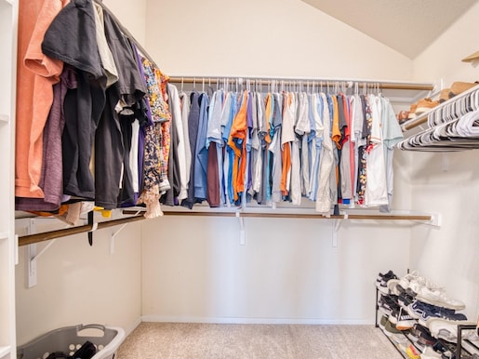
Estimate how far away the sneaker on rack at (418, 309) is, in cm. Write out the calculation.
Endpoints: (407, 305), (427, 315)
Physical size ≈ 13.5 cm
Size in the image = √((427 − 407)² + (315 − 305)²) = 22 px
Focal length ≈ 240 px
Distance = focal length × physical size ÷ size in the image = 240 × 13.5 ÷ 22 = 147.3 cm
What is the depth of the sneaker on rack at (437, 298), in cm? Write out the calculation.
Endpoints: (416, 293), (464, 305)
Physical size ≈ 30.4 cm
Size in the image = √((464 − 416)² + (305 − 293)²) = 49 px
Distance = focal length × physical size ÷ size in the image = 240 × 30.4 ÷ 49 = 148.9 cm
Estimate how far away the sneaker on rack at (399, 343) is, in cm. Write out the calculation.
Endpoints: (390, 333), (404, 351)
Physical size ≈ 16.9 cm
Size in the image = √((404 − 390)² + (351 − 333)²) = 23 px
Distance = focal length × physical size ÷ size in the image = 240 × 16.9 ÷ 23 = 176.3 cm
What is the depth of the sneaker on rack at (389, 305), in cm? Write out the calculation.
Endpoints: (380, 305), (399, 305)
Physical size ≈ 14.9 cm
Size in the image = 399 − 380 = 19 px
Distance = focal length × physical size ÷ size in the image = 240 × 14.9 ÷ 19 = 188.2 cm
